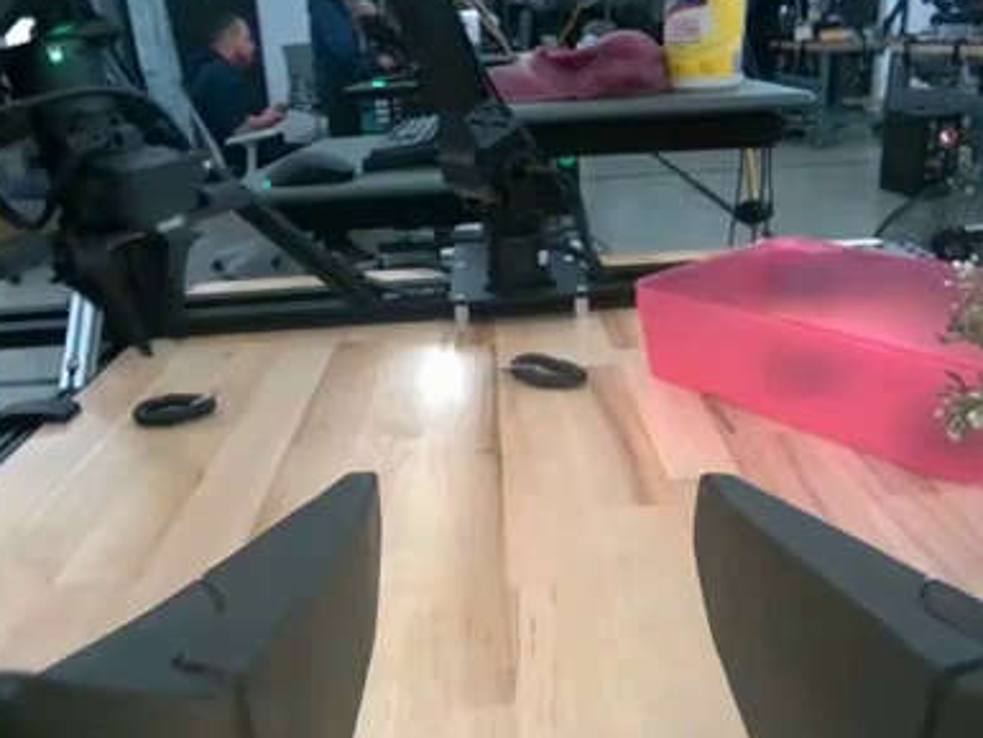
How far must the jaws travel forward to reach the level of the pink bin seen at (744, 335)? Use centimetres. -> 39.7 cm.
Left of the end effector or right of it, where's the pink bin? -> Right.
